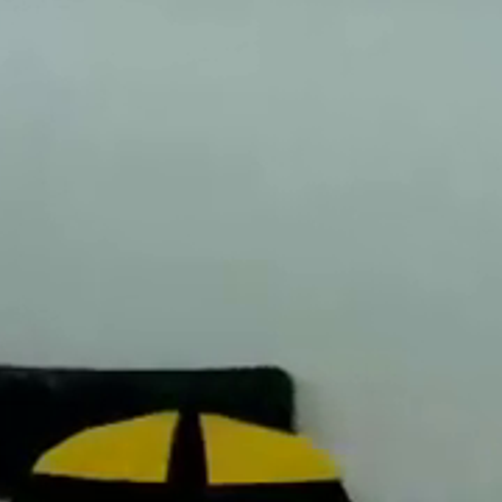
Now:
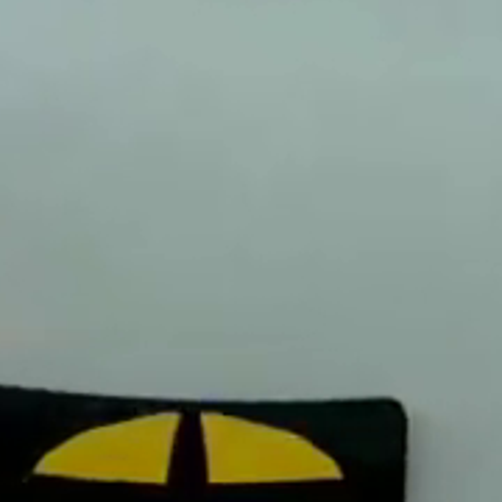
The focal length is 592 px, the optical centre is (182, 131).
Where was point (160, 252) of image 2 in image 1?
[86, 232]
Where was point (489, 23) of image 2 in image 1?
[403, 11]
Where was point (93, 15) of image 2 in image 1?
[32, 11]
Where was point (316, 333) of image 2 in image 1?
[232, 307]
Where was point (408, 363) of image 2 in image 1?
[322, 337]
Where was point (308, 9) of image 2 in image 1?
[229, 2]
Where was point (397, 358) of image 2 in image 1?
[311, 331]
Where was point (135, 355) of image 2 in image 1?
[63, 331]
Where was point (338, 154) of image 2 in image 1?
[254, 136]
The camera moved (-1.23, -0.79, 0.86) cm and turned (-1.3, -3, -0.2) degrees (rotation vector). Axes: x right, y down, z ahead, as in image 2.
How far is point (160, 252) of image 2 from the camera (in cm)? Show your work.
In image 1: (86, 232)
Lens distortion: small
With the camera's turn undone = (86, 232) rotated by (1.3, 3, 0.2) degrees = (118, 217)
Parallax in x = 118 - 160 = -42 px
Pixels from centre = 118 - 182 = -64 px
Depth = (focal length × move right - pixels from centre × move ahead) / parallax = (592 × (-1.23) - (-64) × 0.86) / (-42) = (-728.16 - (-55.04)) / (-42) = -673.12 / (-42) = 16.0 cm
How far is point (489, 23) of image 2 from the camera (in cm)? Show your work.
In image 1: (403, 11)
Lens distortion: too large to triangulate
Estimated depth ≈ 14.1 cm
